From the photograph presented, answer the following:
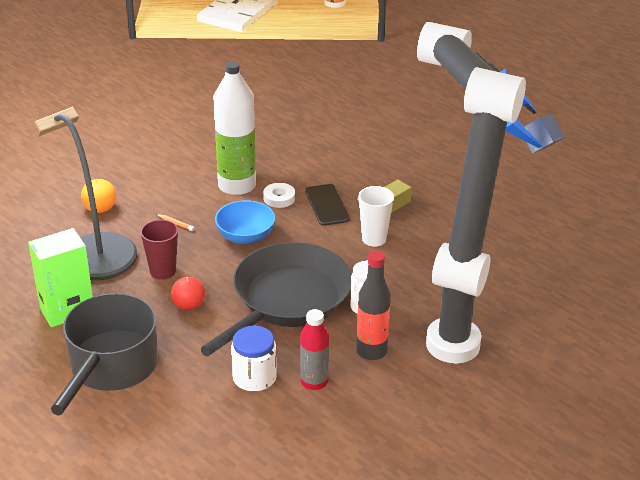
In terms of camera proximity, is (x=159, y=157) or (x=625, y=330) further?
(x=159, y=157)

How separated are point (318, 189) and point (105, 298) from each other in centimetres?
63.6

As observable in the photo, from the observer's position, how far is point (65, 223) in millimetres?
2579

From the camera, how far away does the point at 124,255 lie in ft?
8.079

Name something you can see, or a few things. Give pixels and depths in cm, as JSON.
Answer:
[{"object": "bottle", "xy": [373, 311], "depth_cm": 216.9}]

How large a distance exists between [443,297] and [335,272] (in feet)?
1.013

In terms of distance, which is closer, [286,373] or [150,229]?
[286,373]

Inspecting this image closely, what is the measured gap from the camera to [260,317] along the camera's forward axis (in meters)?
2.281

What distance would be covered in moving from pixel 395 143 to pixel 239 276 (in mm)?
658

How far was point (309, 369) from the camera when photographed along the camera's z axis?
7.047ft

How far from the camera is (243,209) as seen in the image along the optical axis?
2580 mm

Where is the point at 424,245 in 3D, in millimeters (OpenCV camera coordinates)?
(225, 12, 2531)

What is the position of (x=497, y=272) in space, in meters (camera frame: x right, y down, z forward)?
(0.372, 0.068, 2.460)

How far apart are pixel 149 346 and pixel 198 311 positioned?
205 mm

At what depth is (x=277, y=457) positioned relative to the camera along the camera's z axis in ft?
6.712

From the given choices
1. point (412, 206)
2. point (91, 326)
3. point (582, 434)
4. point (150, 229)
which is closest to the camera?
point (582, 434)

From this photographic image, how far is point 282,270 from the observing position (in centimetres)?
245.1

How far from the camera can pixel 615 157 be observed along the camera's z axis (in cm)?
281.3
